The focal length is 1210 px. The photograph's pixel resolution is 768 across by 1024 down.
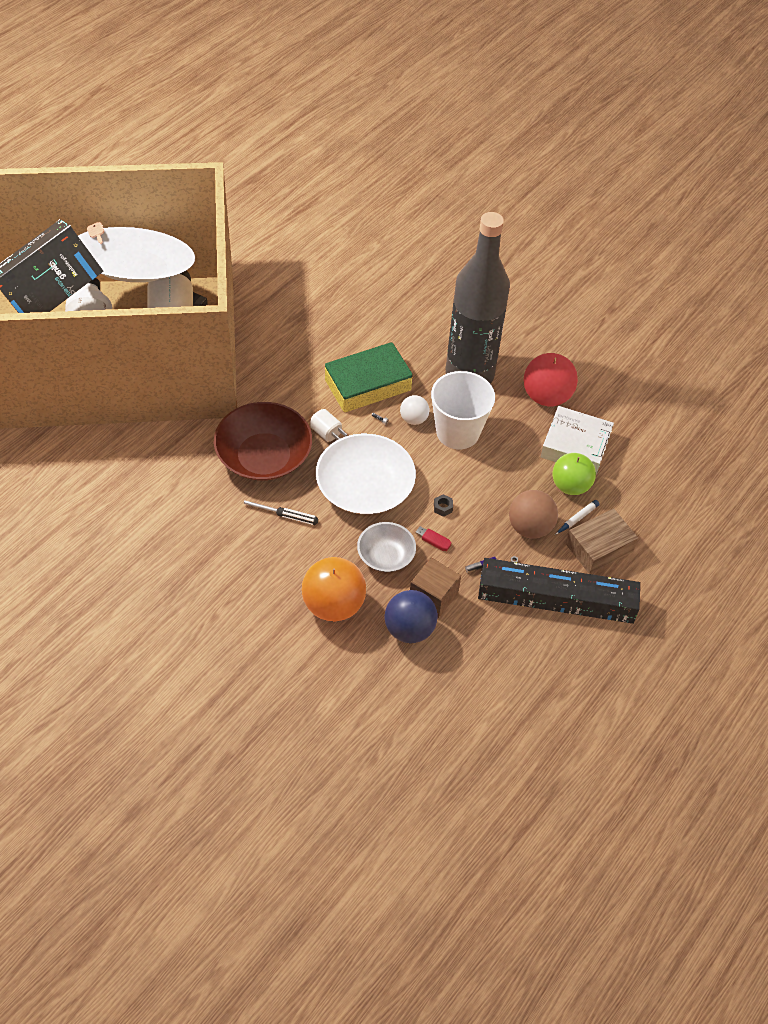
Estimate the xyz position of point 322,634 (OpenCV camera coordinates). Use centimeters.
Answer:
(-8.0, 15.9, 157.7)

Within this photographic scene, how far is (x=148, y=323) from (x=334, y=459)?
0.321m

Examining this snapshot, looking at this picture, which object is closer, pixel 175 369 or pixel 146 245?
pixel 175 369

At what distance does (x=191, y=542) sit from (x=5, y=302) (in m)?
0.547

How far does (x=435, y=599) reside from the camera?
1566 millimetres

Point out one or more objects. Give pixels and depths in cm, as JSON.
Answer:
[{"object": "sponge", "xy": [368, 377], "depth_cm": 178.4}, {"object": "plug", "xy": [434, 538], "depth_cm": 165.8}]

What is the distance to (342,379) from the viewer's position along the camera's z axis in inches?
70.08

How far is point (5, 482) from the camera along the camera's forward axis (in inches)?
66.76

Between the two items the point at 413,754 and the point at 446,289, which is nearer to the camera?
the point at 413,754

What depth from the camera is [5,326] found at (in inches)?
62.32

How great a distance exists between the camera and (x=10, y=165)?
2075 mm

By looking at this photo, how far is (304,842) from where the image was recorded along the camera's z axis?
141.8 cm

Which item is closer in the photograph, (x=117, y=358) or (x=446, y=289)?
(x=117, y=358)

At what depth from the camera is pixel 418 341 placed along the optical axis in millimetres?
1879

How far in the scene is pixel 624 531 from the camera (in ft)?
5.404

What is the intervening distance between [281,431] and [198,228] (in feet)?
1.170

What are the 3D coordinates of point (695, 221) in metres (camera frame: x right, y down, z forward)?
(0.530, -0.494, 2.061)

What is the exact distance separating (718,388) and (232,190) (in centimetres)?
87.3
